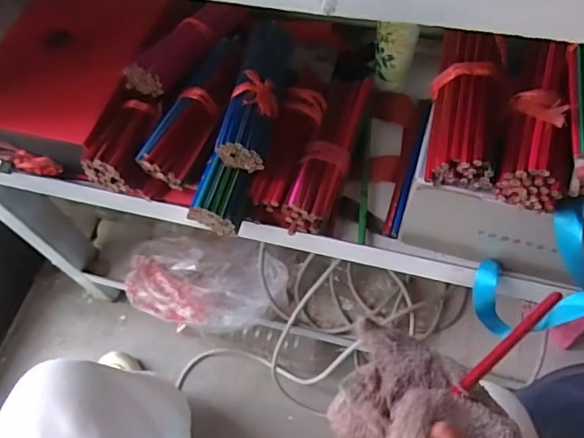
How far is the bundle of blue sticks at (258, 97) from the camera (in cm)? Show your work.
Edges: (274, 23), (235, 168)
Physical span: about 15.2 cm
Span in the image = sqrt((274 - 235)^2 + (168 - 23)^2) = 150 px
Focal length: about 520 px
Distance = focal length * physical span / span in the image = 520 * 15.2 / 150 = 52.7 cm
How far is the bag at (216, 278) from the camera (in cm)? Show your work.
Edges: (125, 278), (286, 289)
Physical span: about 25.8 cm
Span in the image = sqrt((286 - 125)^2 + (289 - 278)^2) = 161 px
Distance = focal length * physical span / span in the image = 520 * 25.8 / 161 = 83.3 cm
